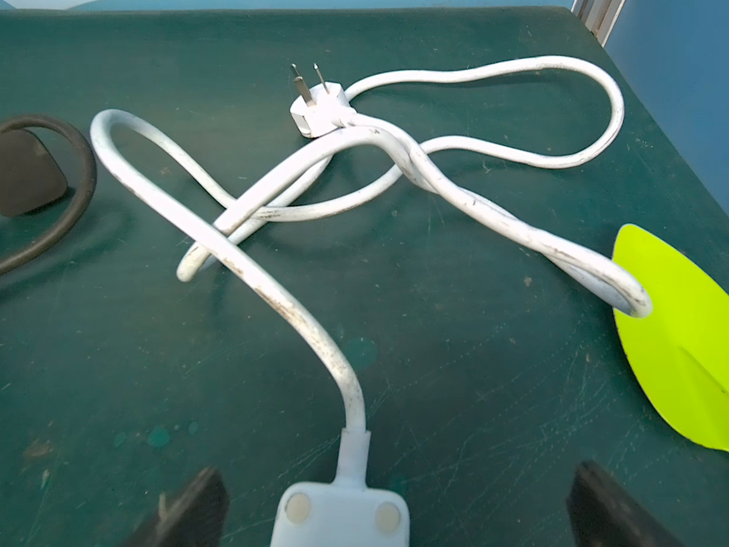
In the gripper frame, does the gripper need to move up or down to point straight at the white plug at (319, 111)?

up

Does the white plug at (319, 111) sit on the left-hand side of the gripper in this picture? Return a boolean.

True

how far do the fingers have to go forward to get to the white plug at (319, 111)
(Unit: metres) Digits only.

0.205

